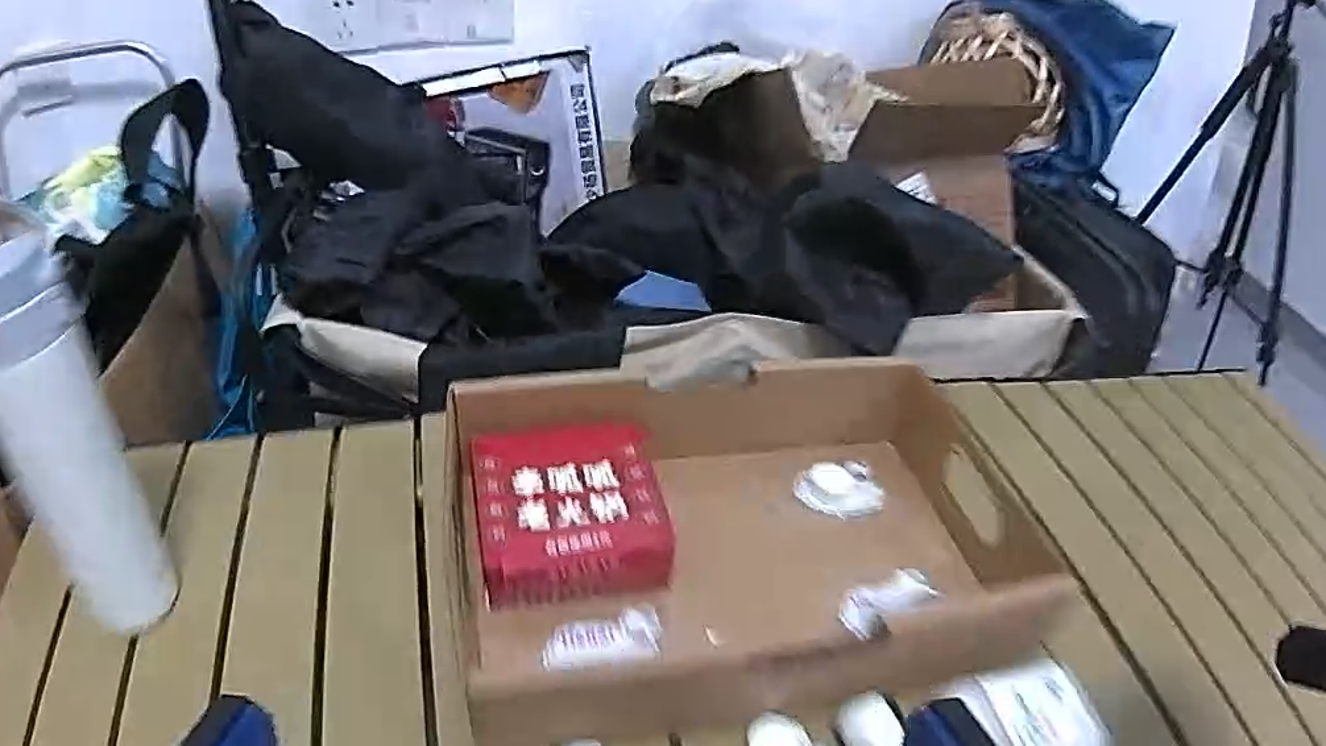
Query: What's the actual width across the red pack located at column 574, row 516?
[1] 4.0 inches
[2] 2.0 inches
[3] 2.8 inches
[4] 1.4 inches
Result: [1]
Query: Give me the direct distance from the cardboard box located at column 749, row 612 to the red pack located at column 574, row 516.
[1] 8.3 inches
[2] 4.3 inches
Result: [2]
Query: Report the depth value at the red pack located at column 574, row 516.
[1] 8.7 inches
[2] 17.4 inches
Result: [2]
